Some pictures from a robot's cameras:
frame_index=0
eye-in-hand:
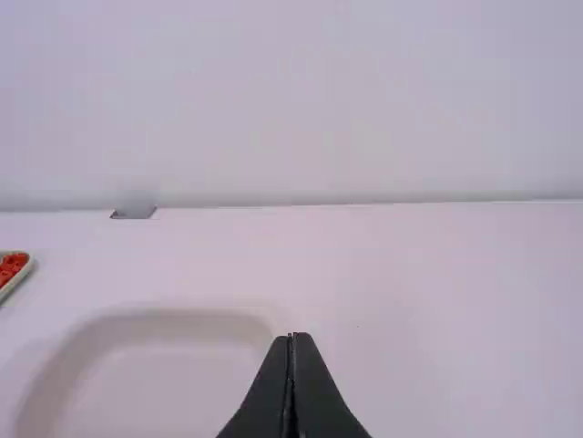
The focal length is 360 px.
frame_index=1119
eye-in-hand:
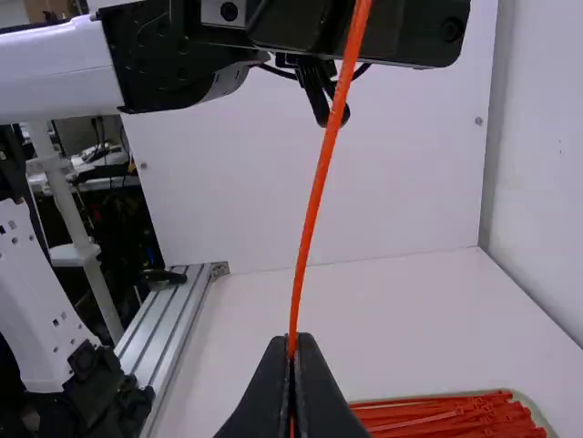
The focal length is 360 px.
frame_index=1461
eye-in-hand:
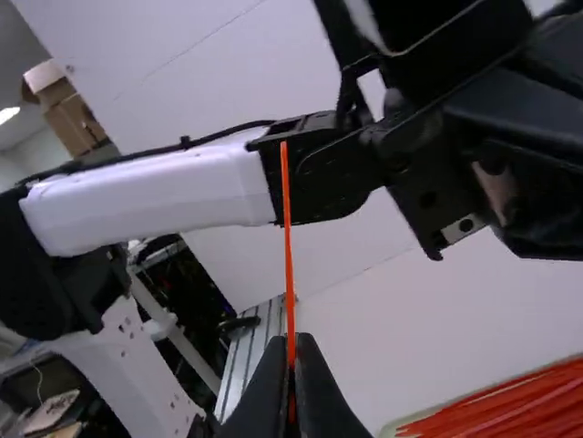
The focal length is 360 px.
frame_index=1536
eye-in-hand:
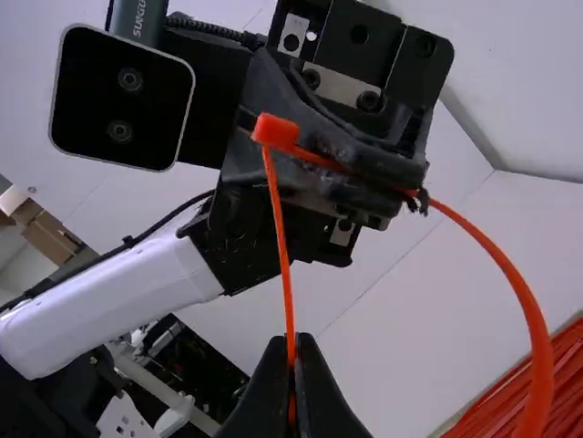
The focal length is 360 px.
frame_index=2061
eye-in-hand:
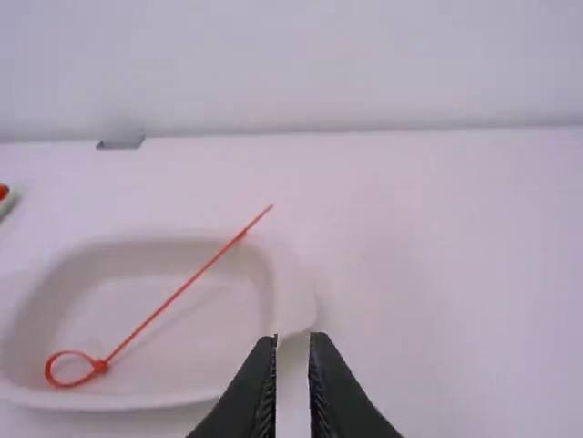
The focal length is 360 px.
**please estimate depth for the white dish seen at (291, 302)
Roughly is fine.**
Maybe 25 centimeters.

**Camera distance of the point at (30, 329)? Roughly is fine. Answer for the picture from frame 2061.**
Somewhere near 25 centimeters.

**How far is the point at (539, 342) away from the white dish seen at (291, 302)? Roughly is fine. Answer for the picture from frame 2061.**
They're about 19 centimeters apart.

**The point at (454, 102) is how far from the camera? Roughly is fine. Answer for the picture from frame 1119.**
It's about 74 centimeters away.

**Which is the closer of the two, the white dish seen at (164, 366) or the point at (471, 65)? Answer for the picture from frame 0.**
The white dish seen at (164, 366) is nearer the lens.

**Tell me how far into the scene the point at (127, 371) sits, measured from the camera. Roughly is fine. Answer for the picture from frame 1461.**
I'd estimate 32 centimeters.

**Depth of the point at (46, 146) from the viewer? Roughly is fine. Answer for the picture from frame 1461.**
I'd say 441 centimeters.

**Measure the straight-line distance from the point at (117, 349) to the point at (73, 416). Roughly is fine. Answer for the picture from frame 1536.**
Best guess: 89 centimeters.

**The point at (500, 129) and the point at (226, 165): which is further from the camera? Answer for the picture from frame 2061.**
It's the point at (500, 129).

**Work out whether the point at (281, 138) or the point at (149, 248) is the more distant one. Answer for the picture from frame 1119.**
The point at (149, 248) is the farther one.

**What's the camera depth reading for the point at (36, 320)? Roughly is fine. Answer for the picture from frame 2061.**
Somewhere near 26 centimeters.

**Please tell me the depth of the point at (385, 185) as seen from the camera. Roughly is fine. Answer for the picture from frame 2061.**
43 centimeters, roughly.

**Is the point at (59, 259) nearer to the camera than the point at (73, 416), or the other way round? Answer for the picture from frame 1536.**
The point at (73, 416).

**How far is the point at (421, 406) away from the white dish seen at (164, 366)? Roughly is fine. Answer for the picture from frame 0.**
Approximately 22 centimeters.

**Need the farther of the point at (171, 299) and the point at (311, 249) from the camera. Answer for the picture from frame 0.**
Probably the point at (311, 249).

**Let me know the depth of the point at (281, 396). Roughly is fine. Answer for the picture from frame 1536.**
The depth is 6 centimeters.

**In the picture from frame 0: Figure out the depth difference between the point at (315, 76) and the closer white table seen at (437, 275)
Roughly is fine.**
Roughly 8 centimeters farther from the camera.

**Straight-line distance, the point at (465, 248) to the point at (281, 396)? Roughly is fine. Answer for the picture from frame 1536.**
Somewhere around 73 centimeters.

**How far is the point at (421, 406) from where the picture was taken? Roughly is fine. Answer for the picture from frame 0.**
Looks like 28 centimeters.

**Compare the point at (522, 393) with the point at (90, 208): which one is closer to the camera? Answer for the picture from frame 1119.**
The point at (522, 393), I think.

